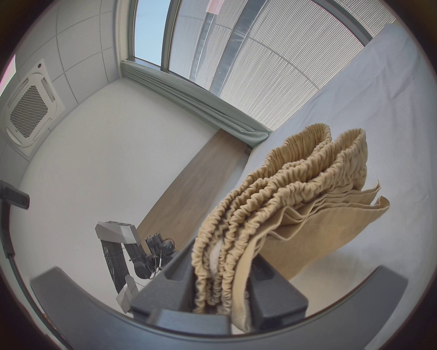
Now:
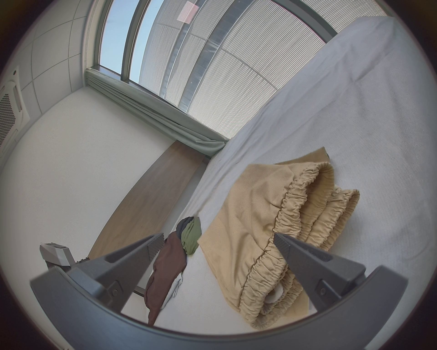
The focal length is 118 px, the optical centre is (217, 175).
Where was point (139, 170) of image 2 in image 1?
[186, 156]
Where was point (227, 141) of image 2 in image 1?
[271, 132]
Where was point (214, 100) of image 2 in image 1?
[259, 92]
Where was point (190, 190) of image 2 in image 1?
[234, 177]
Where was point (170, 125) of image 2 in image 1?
[215, 115]
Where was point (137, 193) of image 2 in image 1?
[185, 177]
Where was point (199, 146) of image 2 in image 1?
[243, 136]
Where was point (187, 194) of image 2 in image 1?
[231, 181]
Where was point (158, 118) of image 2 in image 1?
[203, 107]
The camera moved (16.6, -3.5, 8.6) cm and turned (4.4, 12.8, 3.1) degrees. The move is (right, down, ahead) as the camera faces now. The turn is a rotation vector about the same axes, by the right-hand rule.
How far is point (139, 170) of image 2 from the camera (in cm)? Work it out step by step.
Match in image 1: (186, 156)
Lens distortion: too large to triangulate
Estimated depth ≈ 99.4 cm
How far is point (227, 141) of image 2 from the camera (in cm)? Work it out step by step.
Match in image 1: (271, 132)
Lens distortion: too large to triangulate
Estimated depth ≈ 118.6 cm
